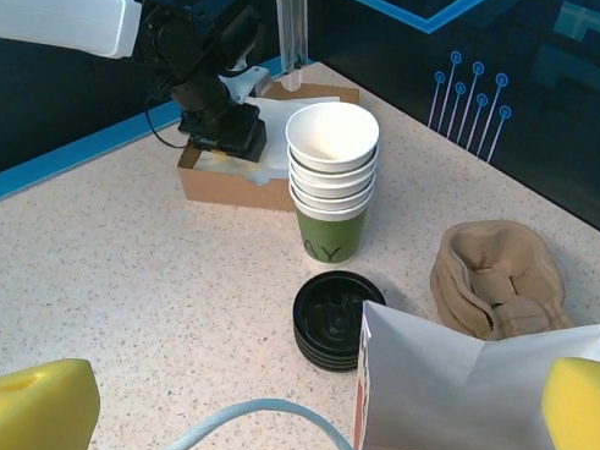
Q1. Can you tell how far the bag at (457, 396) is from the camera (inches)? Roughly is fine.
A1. 10

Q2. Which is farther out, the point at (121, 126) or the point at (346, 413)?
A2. point at (121, 126)

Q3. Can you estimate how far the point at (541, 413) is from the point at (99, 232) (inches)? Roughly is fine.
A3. 21

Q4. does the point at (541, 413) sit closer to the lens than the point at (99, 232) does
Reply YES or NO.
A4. YES

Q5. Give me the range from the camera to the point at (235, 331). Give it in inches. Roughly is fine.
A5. 20

